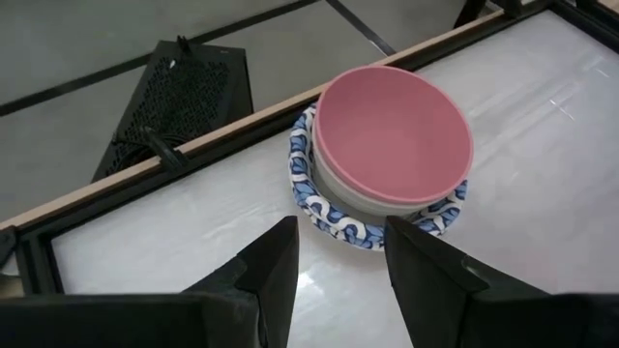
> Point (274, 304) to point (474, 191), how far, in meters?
about 0.375 m
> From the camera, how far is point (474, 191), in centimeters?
about 38.3 cm
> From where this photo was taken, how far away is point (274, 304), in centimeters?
about 7.1 cm
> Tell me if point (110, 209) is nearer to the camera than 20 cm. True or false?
false
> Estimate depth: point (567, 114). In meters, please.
about 0.462 m
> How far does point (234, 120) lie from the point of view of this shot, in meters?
about 0.793 m
